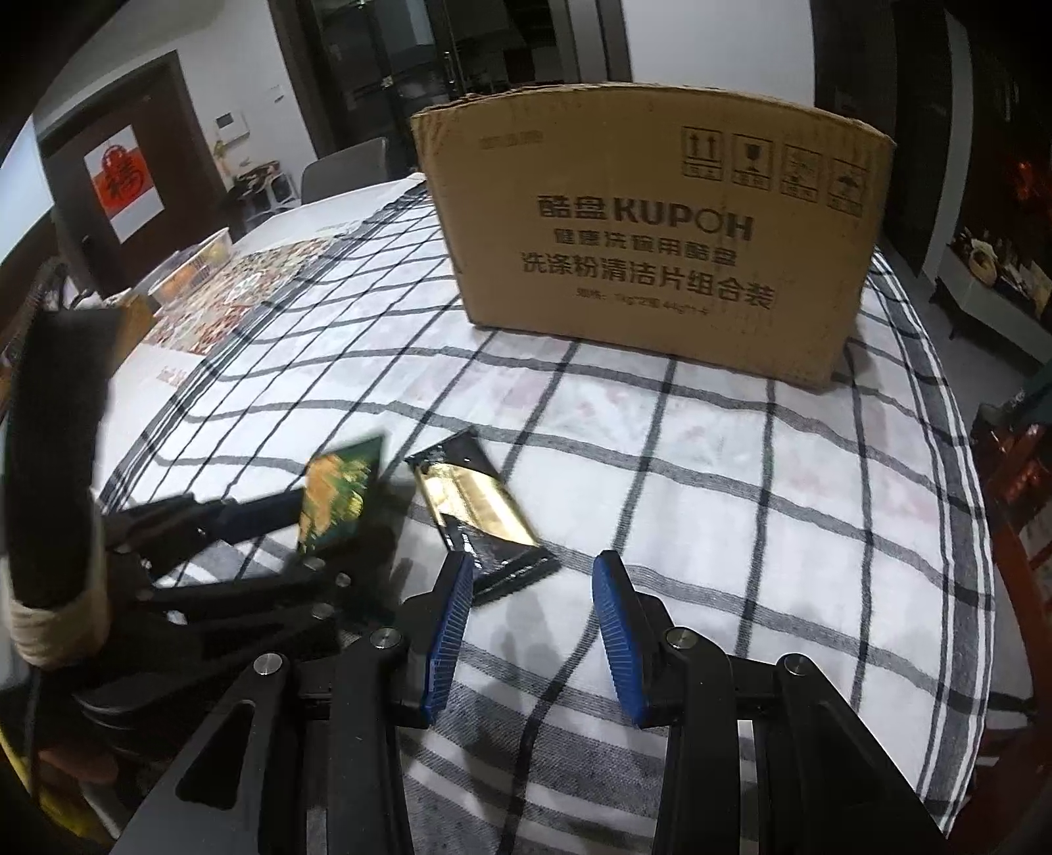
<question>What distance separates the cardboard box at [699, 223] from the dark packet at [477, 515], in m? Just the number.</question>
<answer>0.164</answer>
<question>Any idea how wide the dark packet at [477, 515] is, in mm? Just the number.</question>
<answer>35</answer>
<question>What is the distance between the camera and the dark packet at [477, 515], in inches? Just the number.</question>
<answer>6.7</answer>
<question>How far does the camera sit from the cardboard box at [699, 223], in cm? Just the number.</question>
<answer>15.0</answer>
